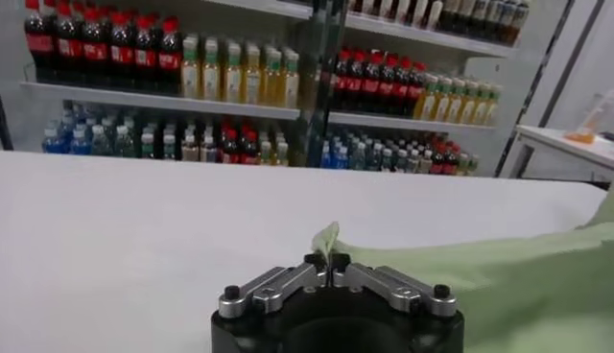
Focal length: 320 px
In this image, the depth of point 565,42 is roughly 83.4 in.
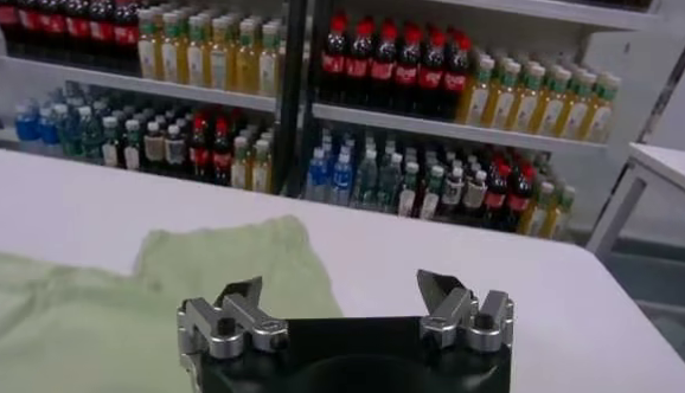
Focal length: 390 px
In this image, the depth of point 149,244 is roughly 15.4 in.
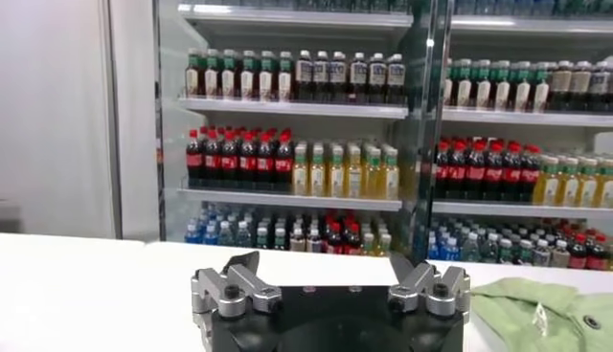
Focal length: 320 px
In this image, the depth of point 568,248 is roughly 49.2 in.
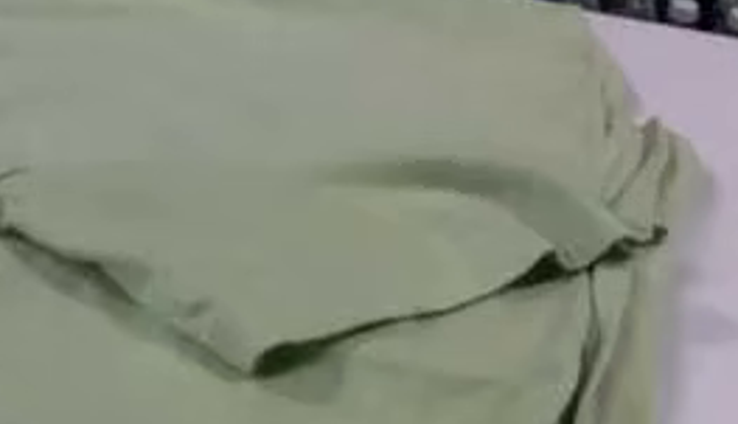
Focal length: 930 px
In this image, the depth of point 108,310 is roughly 11.1 in.
